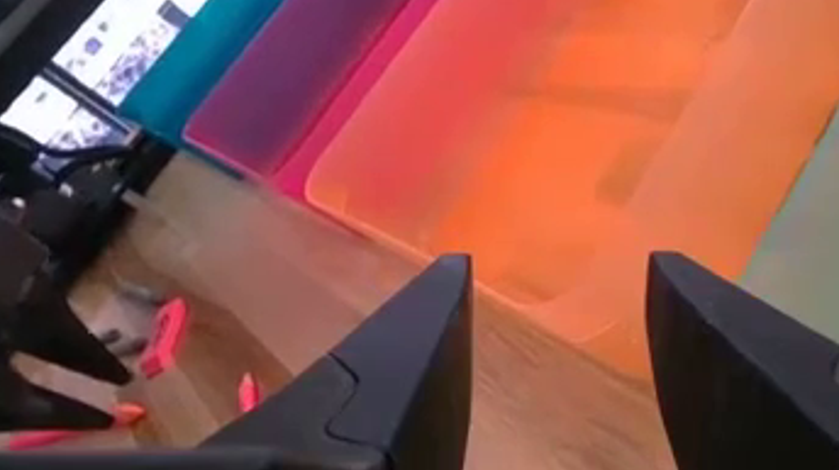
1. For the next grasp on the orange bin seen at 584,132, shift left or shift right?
right
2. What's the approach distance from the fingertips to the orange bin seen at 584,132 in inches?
9.7
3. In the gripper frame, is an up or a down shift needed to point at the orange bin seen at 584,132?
down
